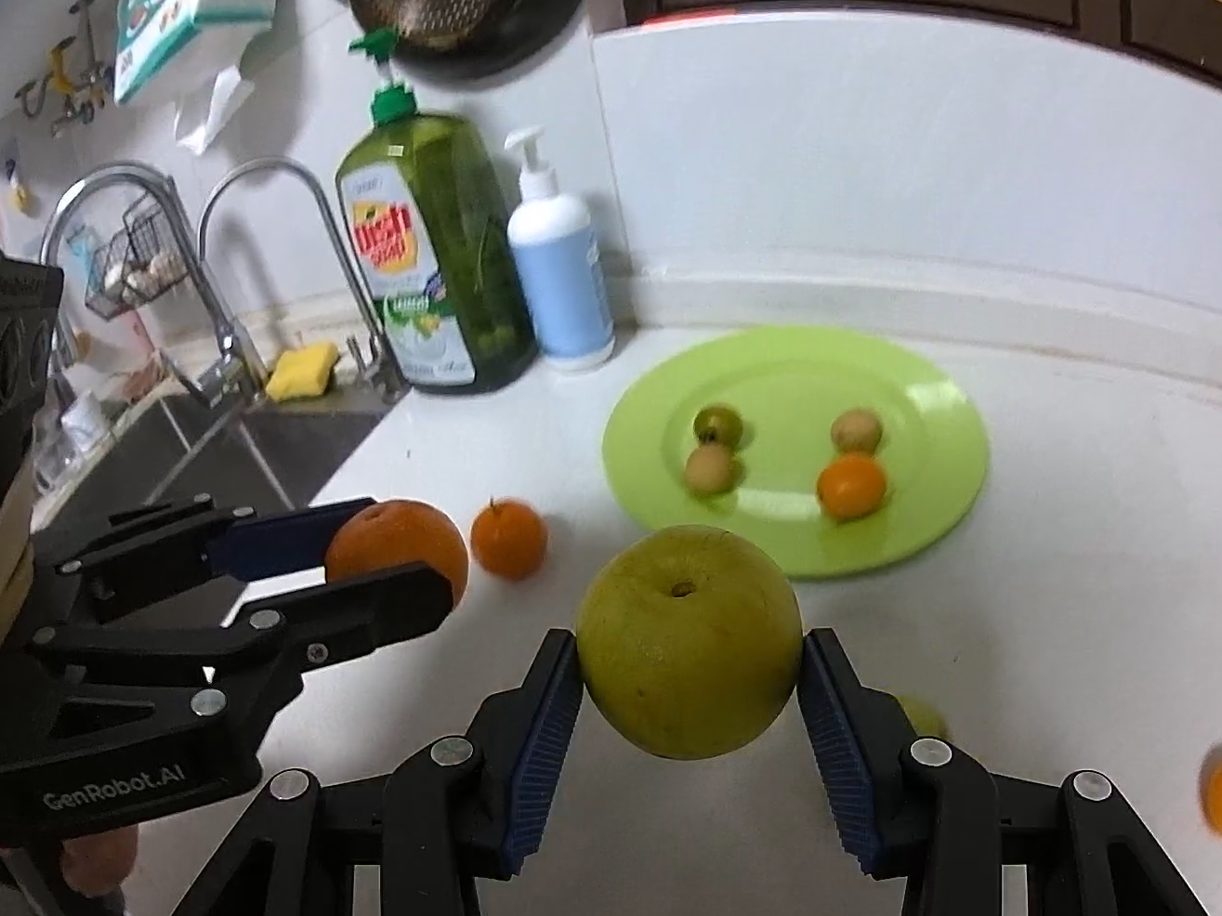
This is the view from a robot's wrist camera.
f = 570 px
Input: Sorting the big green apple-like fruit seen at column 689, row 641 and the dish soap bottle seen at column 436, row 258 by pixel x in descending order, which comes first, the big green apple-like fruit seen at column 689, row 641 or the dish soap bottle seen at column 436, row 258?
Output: The big green apple-like fruit
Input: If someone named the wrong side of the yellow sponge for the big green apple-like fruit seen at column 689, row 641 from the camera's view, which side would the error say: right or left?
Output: Left
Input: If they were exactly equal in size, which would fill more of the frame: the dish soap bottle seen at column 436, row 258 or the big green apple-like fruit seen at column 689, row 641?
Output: The big green apple-like fruit
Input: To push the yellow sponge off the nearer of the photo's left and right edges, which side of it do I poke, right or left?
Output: Right
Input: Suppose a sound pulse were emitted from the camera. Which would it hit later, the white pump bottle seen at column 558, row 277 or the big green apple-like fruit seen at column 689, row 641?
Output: The white pump bottle
